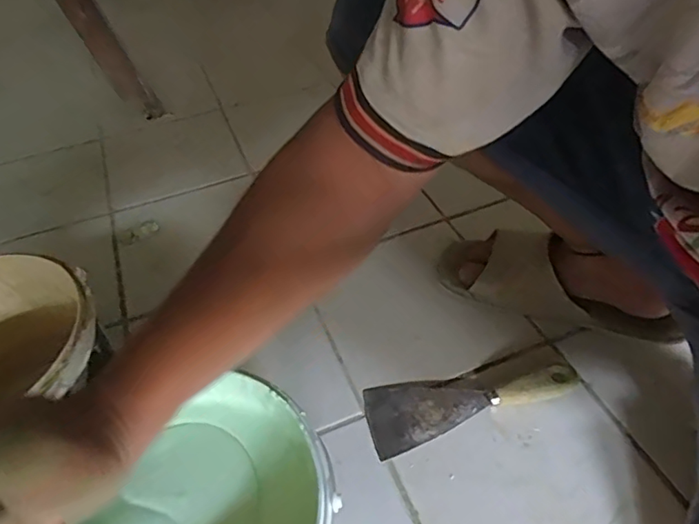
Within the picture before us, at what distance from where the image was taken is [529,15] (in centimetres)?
23.1

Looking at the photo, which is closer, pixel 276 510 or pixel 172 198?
pixel 276 510

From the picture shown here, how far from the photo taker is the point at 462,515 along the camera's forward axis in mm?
470

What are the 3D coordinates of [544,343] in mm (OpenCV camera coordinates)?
(210, 87, 580)

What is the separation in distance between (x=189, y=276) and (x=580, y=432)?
0.405 meters

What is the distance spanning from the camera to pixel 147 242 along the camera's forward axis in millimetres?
710

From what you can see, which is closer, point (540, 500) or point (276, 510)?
point (276, 510)

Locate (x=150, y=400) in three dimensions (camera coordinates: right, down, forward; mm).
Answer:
(-94, 65, 245)

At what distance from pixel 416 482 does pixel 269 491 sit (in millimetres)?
183

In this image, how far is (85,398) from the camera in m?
0.234

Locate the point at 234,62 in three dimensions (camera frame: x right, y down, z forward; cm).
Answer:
(-41.9, -72.8, 186.4)

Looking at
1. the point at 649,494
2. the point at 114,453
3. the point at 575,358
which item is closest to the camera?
the point at 114,453

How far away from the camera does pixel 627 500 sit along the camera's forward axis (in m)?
0.471

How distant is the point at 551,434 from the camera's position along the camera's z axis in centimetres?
50.9

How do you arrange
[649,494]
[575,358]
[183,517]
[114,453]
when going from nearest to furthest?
[114,453]
[183,517]
[649,494]
[575,358]

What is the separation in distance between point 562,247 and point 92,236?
604 mm

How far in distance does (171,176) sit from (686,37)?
742mm

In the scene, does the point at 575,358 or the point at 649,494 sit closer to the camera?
the point at 649,494

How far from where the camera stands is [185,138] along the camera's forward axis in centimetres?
86.6

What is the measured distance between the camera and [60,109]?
4.405 feet

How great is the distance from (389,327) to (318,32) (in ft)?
5.487

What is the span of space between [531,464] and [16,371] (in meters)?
0.507

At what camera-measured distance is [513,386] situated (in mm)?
526
